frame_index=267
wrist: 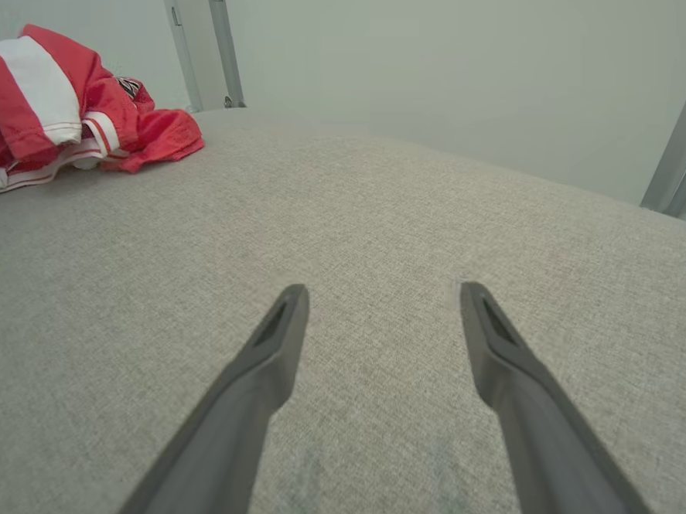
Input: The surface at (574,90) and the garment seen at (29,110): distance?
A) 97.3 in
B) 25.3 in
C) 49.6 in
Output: B)
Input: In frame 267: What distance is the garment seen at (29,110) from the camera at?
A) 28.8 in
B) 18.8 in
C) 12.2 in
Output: C)
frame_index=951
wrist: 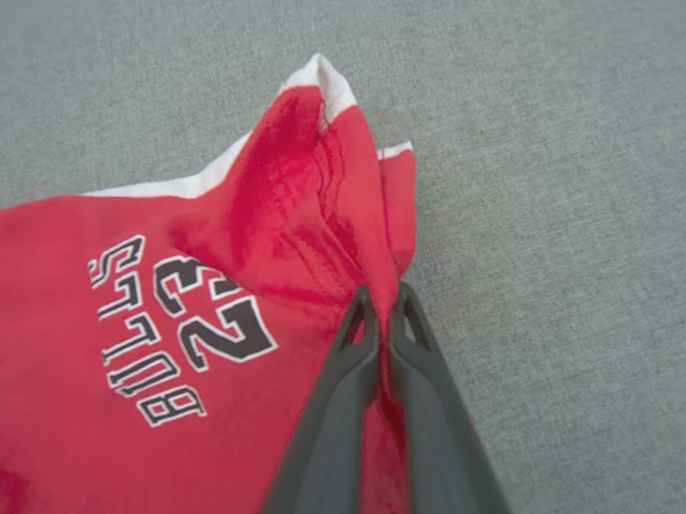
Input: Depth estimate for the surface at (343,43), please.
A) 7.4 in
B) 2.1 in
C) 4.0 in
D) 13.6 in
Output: A)
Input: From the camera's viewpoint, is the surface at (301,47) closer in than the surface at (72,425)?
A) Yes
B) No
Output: B)
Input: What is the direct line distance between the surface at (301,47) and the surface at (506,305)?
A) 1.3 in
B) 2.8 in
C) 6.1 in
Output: C)
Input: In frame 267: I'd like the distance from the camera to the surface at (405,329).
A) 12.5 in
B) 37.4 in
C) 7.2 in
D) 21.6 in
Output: C)
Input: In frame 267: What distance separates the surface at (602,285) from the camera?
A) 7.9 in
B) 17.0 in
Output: A)
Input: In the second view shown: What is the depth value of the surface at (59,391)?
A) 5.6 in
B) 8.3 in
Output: A)
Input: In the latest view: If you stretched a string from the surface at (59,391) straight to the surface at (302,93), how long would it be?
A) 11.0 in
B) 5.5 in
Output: B)
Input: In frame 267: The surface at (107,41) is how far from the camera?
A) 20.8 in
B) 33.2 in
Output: B)
